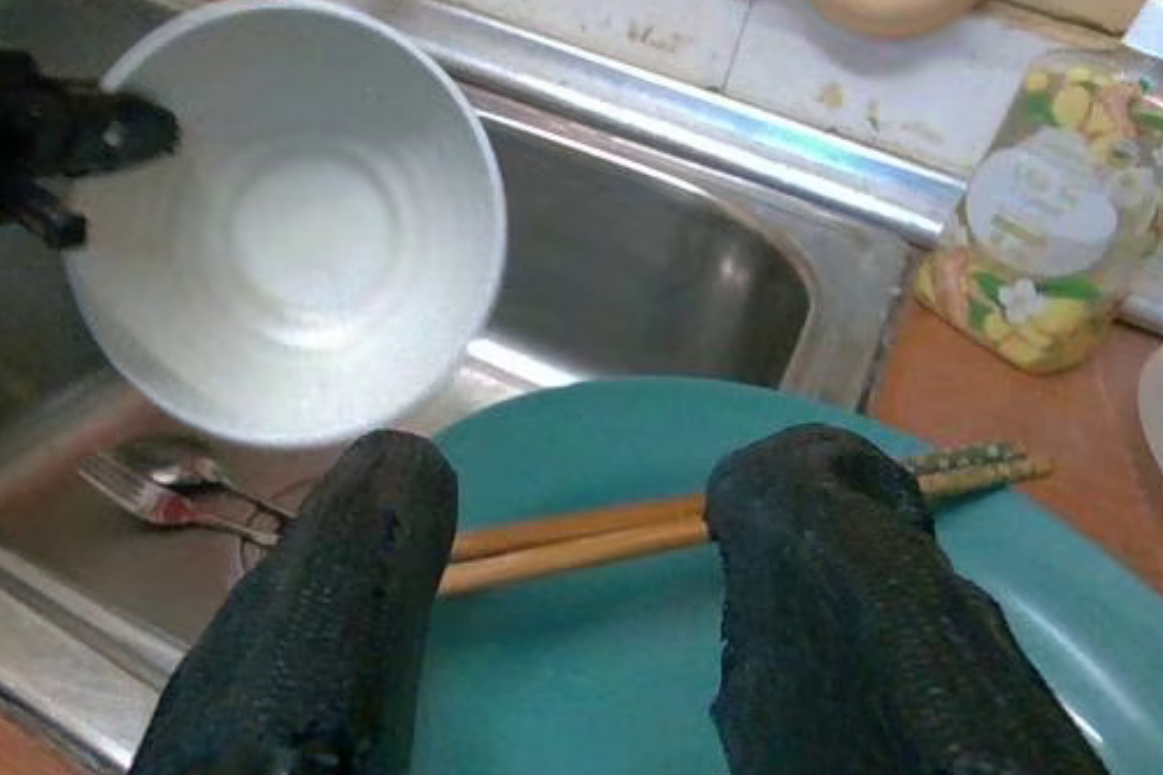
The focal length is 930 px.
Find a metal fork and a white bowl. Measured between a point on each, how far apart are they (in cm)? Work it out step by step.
Metal fork: at (163, 508), depth: about 47.6 cm
White bowl: at (287, 278), depth: about 41.5 cm
Difference across the image: about 13.6 cm
Depth difference = 47.6 - 41.5 = 6.1 cm
Straight-line distance = sqrt(difference across the image^2 + depth difference^2) = sqrt(13.6^2 + 6.1^2) = 14.9 cm
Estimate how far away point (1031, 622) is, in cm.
24.0
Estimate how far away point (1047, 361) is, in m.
0.403
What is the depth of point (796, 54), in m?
0.530
